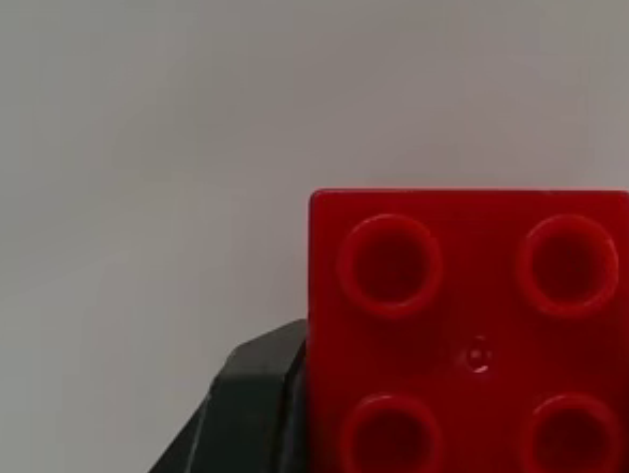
**Tell me if the point at (x=341, y=467) is beyond 200 mm from the camera.**
nope

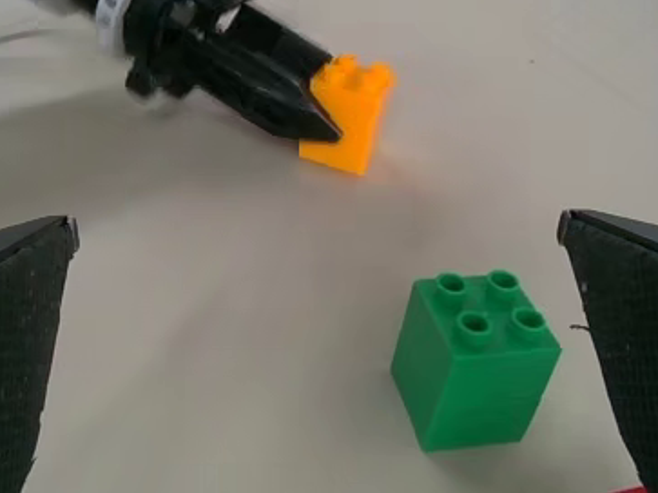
**Tell me if the point at (x=167, y=241) is beyond 560 mm from the camera.**
nope

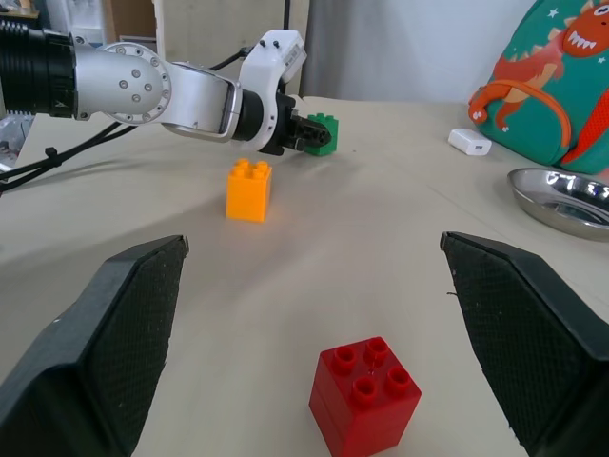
**Tell me if the point at (x=373, y=395) is beyond 200 mm from the camera.**
nope

